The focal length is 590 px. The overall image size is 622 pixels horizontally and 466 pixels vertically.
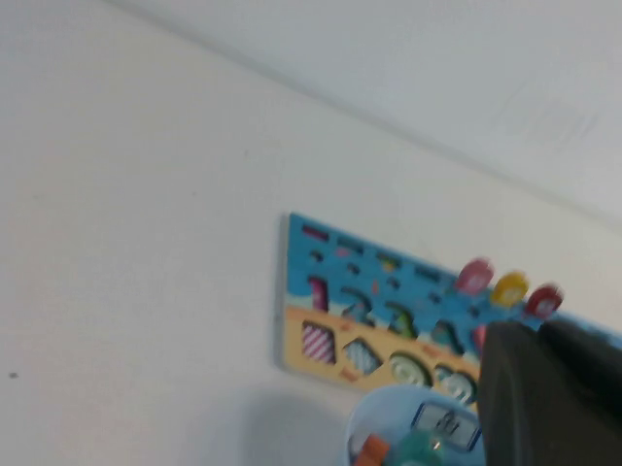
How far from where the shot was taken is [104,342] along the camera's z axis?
1.099 feet

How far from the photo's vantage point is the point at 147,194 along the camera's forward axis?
1.470ft

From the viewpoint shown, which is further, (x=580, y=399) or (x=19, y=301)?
(x=19, y=301)

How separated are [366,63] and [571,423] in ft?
2.170

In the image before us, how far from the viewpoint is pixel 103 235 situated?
0.392m

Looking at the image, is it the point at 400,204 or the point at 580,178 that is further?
the point at 580,178

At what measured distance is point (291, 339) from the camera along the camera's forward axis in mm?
380

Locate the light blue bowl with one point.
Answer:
(381, 418)

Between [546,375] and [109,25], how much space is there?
0.685 m

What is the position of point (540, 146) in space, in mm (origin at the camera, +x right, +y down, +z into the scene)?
(295, -121, 771)

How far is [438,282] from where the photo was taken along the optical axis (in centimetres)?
52.1

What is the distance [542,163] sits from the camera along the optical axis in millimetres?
786

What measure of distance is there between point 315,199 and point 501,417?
0.454 m

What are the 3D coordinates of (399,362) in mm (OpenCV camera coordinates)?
(60, 85, 407)

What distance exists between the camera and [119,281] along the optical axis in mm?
370

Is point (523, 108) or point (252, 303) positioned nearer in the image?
point (252, 303)

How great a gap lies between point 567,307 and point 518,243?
0.108 metres

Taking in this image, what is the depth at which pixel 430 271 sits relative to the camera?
1.742ft
